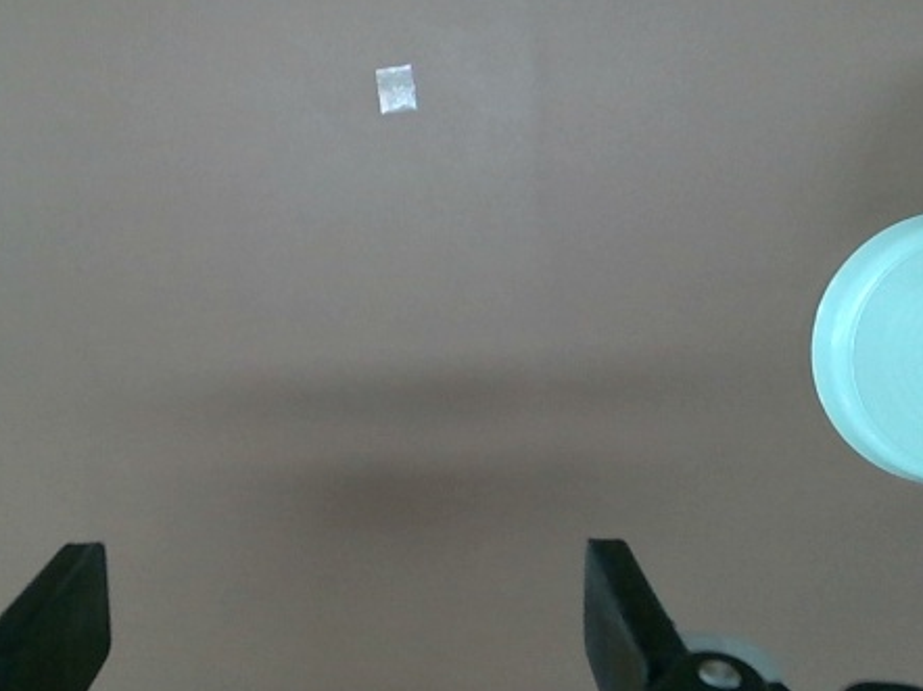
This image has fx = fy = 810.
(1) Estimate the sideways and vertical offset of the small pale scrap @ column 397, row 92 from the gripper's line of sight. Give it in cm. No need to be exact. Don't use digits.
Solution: One centimetre right; thirteen centimetres up
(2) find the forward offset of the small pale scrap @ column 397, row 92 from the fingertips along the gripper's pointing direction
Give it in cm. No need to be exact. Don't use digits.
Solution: Thirty-eight centimetres
